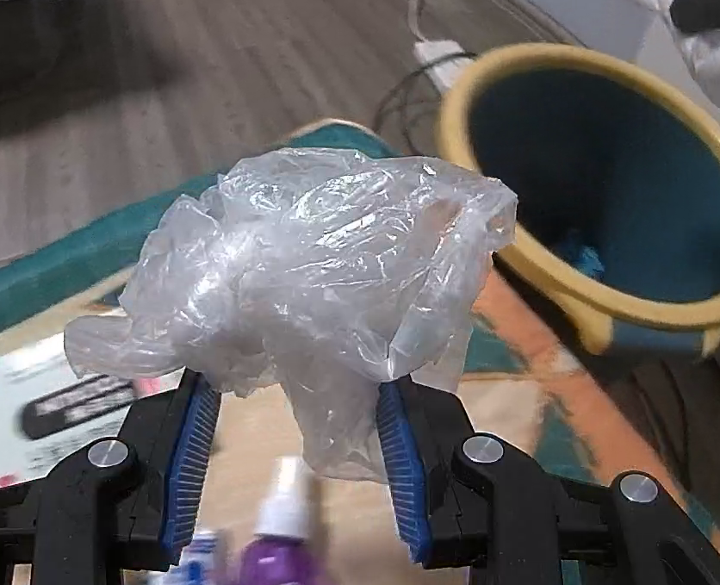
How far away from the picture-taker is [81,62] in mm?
744

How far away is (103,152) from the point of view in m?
0.640

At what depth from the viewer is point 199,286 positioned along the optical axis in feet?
0.303

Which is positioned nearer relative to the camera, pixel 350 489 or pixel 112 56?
pixel 350 489

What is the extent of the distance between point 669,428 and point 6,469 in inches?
22.99

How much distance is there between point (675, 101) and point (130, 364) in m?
0.445

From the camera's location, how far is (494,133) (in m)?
0.395

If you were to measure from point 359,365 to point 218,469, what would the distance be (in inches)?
6.43

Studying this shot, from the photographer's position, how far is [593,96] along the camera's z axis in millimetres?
402

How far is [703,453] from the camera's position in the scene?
0.482 meters

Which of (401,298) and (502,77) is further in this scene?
(502,77)

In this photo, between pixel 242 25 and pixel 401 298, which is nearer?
pixel 401 298

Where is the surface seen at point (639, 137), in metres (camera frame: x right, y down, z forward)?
(0.251, -0.127, 0.409)

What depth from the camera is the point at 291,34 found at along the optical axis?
81.6 centimetres

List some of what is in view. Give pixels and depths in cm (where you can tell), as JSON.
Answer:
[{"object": "green-edged paper packet", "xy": [14, 420], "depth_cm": 20.5}, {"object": "crumpled clear plastic bag", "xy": [298, 273]}, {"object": "teal-and-orange mat", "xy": [539, 385], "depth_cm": 25.2}, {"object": "blue waste bin", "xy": [608, 187], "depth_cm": 46.2}]

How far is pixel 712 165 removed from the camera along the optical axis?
14.00 inches

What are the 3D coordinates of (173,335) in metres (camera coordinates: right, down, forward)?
(-0.034, 0.008, 0.092)

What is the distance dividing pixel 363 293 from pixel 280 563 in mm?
146
